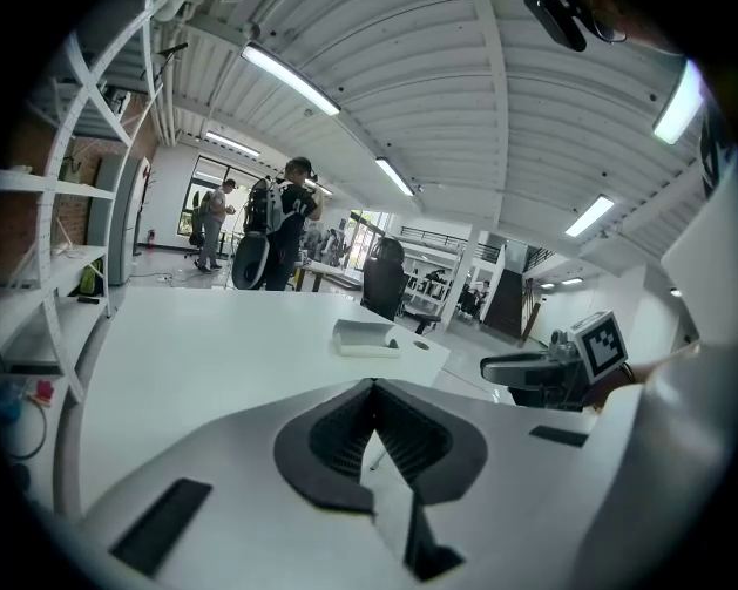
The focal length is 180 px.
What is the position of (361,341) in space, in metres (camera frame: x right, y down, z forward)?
(-0.018, 0.121, 0.447)

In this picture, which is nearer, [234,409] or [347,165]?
[234,409]

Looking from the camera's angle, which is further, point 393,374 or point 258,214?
point 258,214

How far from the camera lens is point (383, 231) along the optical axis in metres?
4.62

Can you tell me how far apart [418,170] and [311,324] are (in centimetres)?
333.9

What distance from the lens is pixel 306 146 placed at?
8.838 ft

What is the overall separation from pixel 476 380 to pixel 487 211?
3212mm

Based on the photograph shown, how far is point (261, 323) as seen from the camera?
38.2 cm

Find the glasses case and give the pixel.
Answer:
(367, 337)

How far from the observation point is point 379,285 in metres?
1.23

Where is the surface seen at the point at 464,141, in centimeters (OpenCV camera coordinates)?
(118.8, -193.7, 163.7)

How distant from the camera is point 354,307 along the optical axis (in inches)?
29.86

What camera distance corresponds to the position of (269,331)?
362mm

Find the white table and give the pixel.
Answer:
(205, 360)

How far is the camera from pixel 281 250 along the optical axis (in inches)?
50.90

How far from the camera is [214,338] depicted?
260 mm

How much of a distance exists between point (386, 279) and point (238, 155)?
5.19m

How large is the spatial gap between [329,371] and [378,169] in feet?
12.31

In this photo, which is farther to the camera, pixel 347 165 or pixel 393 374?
pixel 347 165
